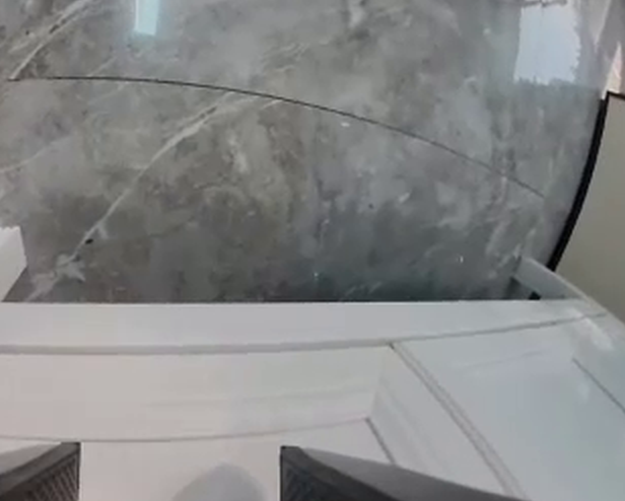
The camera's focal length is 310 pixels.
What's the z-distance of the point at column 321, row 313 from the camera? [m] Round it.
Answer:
0.24
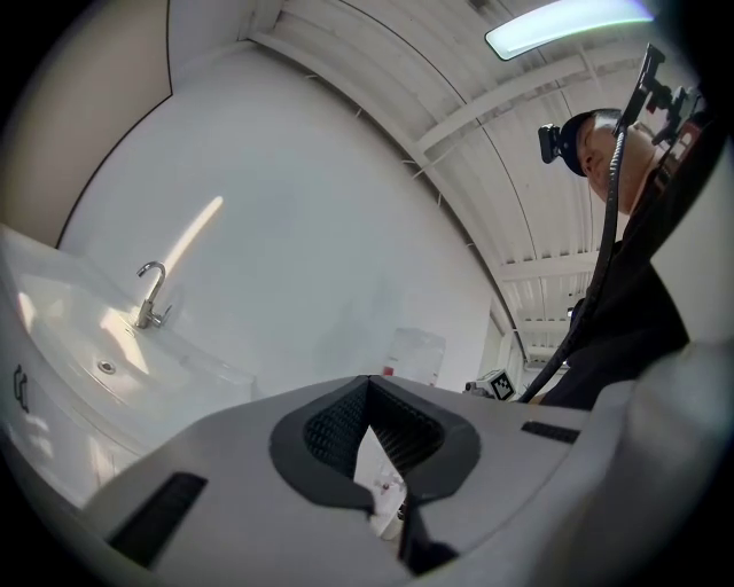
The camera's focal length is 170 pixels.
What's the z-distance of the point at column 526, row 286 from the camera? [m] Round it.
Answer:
2.22
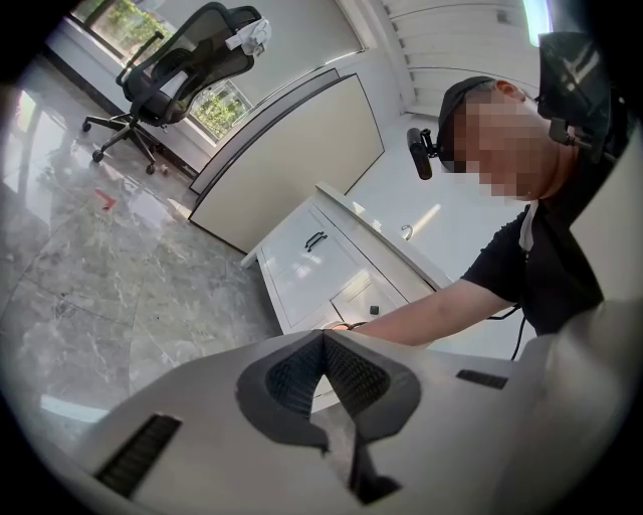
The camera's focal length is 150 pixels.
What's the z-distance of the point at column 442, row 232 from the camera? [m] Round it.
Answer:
0.92
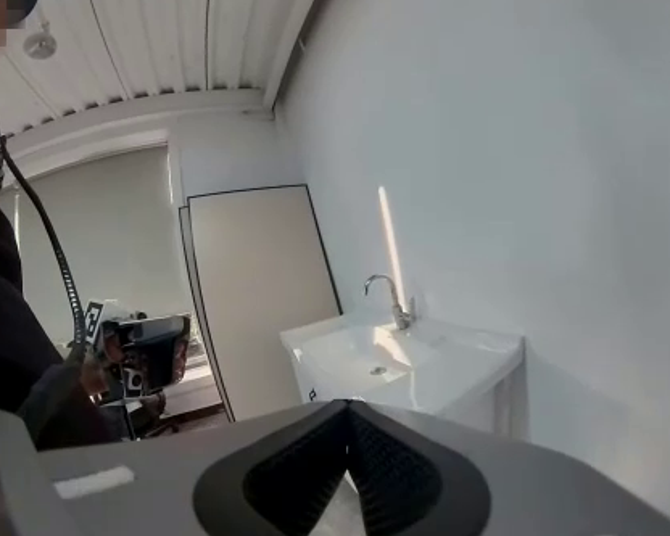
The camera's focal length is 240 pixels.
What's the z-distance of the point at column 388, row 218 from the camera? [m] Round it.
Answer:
1.07
